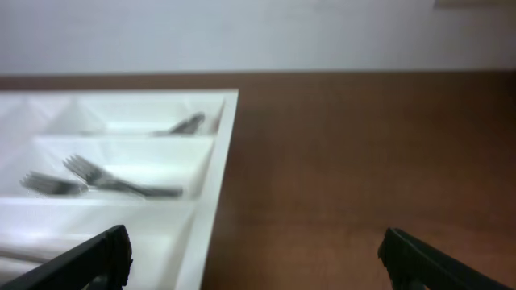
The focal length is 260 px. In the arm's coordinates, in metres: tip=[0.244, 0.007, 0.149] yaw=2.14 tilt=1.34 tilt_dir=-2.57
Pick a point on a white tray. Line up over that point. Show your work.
White tray: at (95, 125)
Spot straight below the gripper: below the image
Gap right in the image ≈ -0.271 m
Gap up in the image ≈ 0.306 m
Image right, in the arm's axes = (cos(yaw), sin(yaw)) = (cos(2.14), sin(2.14)) = (-0.539, 0.842)
Image up, in the arm's axes = (-sin(yaw), cos(yaw)) = (-0.842, -0.539)
Move = gap right × image right + gap up × image up = -0.271 × (-0.539, 0.842) + 0.306 × (-0.842, -0.539) = (-0.112, -0.393) m
Goal = tip + move = (0.244, 0.007) + (-0.112, -0.393) = (0.132, -0.386) m
Distance to move = √((-0.112)² + (-0.393)²) = 0.409 m
Lined up already (within 0.02 m)? 0.409 ≥ 0.02, so no
